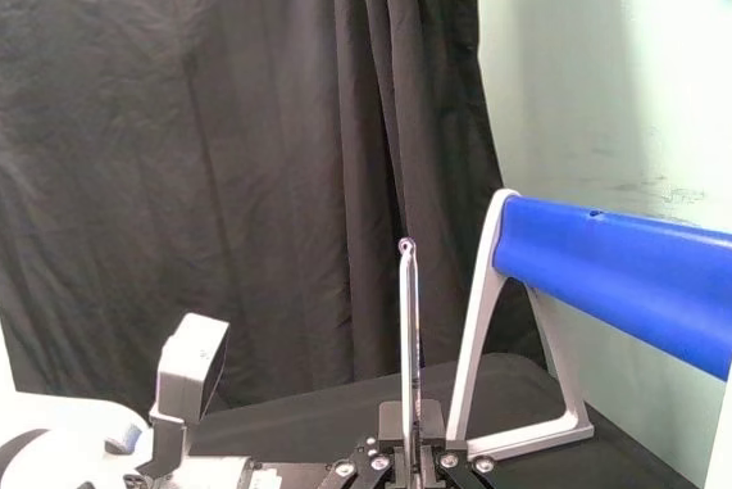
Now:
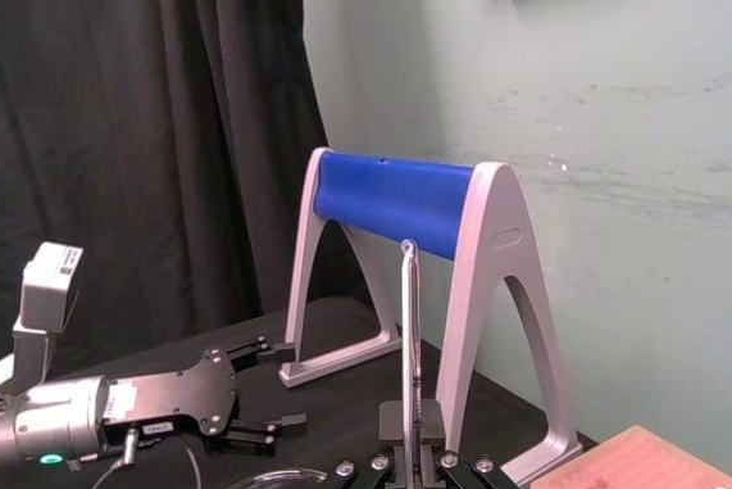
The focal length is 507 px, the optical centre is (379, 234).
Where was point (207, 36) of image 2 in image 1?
[379, 66]
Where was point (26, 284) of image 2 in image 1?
[161, 370]
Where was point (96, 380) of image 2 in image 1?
[240, 462]
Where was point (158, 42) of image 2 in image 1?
[332, 75]
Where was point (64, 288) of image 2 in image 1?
[201, 377]
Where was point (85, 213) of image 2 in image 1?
[258, 240]
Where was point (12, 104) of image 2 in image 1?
[205, 138]
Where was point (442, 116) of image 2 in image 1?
[644, 144]
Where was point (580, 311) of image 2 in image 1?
out of view
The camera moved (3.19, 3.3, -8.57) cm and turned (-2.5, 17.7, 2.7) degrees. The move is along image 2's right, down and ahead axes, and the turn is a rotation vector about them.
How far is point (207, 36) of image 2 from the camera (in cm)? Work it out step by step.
Same point in image 1: (379, 66)
Lens distortion: small
Corrected for the turn = (379, 66) rotated by (2.5, -17.7, -2.7) degrees = (207, 35)
Disparity in y = 35 - 36 = -1 px, too small to triangulate
Depth: about 93.7 cm
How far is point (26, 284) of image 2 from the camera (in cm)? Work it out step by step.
Same point in image 1: (161, 370)
Lens distortion: small
Corrected for the turn = (161, 370) rotated by (2.5, -17.7, -2.7) degrees = (-48, 389)
Disparity in y = 389 - 284 = 105 px
Pixels from centre = 389 - 234 = 155 px
Depth = (focal length * move down - pixels from centre * move ahead) / disparity = (507 * 3.3 - 155 * (-8.57)) / 105 = (1673.1 - (-1328.35)) / 105 = 3001.45 / 105 = 28.6 cm
